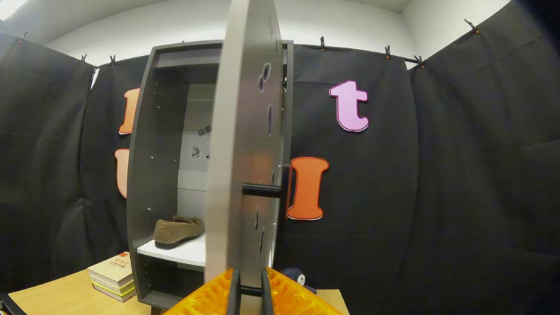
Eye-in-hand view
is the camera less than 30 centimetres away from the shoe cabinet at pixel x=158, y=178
no

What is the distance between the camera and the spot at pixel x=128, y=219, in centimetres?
43.9 centimetres

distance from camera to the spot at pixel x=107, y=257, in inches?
35.6 inches

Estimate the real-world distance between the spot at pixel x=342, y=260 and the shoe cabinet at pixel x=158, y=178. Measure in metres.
0.818 metres

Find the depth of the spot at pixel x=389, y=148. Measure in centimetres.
92.7 centimetres

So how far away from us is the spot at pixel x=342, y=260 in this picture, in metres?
0.882 metres

